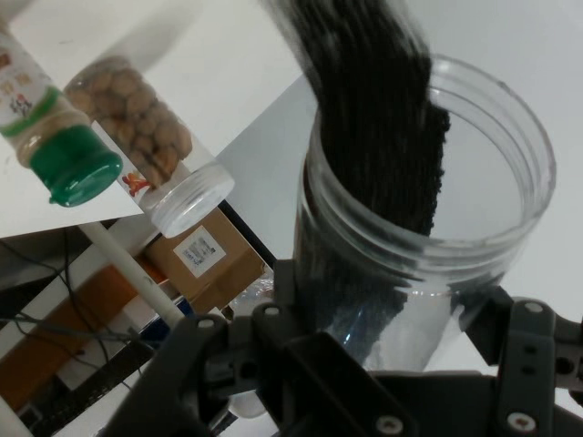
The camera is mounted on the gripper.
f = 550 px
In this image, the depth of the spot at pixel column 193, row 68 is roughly 498 mm.
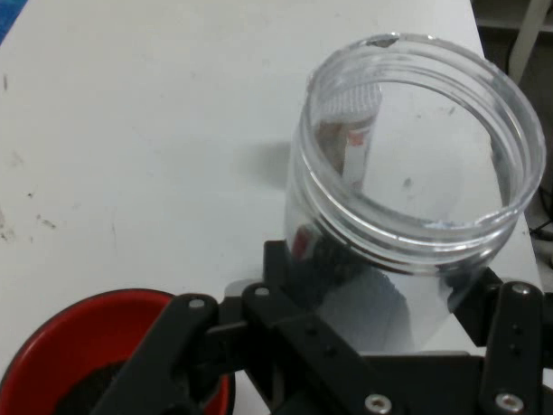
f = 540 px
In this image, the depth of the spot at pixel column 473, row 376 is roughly 111 mm.
